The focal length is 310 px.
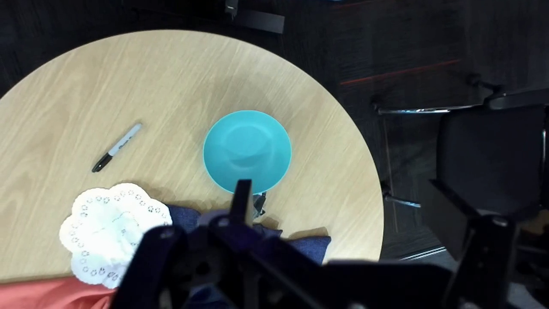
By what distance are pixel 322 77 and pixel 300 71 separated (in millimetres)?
847

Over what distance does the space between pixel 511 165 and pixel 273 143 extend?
955 mm

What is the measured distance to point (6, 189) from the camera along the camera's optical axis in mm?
590

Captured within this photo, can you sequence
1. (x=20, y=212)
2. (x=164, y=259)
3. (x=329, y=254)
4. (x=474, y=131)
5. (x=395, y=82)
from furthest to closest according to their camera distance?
(x=395, y=82) → (x=474, y=131) → (x=329, y=254) → (x=20, y=212) → (x=164, y=259)

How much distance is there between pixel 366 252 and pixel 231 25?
3.521ft

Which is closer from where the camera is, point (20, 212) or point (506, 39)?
point (20, 212)

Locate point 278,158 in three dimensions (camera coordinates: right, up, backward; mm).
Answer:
(2, -5, -673)

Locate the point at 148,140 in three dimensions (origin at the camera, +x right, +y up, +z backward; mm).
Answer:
(-256, 31, -625)

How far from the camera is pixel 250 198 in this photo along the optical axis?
0.139 meters

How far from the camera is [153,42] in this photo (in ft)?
1.919

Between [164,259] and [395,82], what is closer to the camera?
[164,259]

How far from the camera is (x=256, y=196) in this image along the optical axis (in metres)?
0.699

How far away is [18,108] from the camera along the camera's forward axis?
557 mm

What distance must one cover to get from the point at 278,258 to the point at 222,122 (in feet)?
1.875

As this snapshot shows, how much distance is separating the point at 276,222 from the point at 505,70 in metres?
1.617

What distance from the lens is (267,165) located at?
68.3 cm

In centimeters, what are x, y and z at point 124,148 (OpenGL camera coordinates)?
(-30.0, 1.4, -61.9)

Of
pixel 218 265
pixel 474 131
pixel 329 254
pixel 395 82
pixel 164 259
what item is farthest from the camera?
pixel 395 82

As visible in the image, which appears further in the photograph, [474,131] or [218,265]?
[474,131]

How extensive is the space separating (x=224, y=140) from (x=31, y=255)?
1.453 feet

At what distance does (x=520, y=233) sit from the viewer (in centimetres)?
11.5

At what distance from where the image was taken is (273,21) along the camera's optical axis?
136.0 cm

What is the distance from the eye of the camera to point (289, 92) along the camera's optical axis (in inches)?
26.87
